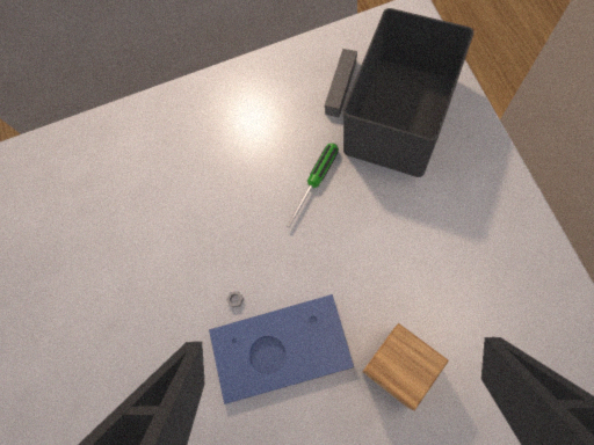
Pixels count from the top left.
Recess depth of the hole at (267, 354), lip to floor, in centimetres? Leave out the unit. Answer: 0.7
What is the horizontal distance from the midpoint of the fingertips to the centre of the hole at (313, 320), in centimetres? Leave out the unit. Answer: 5.1
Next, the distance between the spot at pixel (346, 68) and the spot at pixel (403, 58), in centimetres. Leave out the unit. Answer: 5.8
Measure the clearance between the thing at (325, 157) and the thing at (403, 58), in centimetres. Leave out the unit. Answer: 0.5
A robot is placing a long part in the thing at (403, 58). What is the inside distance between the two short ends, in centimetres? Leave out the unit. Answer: 11.1
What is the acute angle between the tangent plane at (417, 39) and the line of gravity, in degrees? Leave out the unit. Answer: 0
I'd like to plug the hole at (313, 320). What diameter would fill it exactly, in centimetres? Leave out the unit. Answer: 0.7
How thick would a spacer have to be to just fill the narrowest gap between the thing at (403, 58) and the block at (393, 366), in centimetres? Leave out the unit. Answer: 14.3
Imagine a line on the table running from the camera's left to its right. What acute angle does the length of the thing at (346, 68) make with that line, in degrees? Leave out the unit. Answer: 73
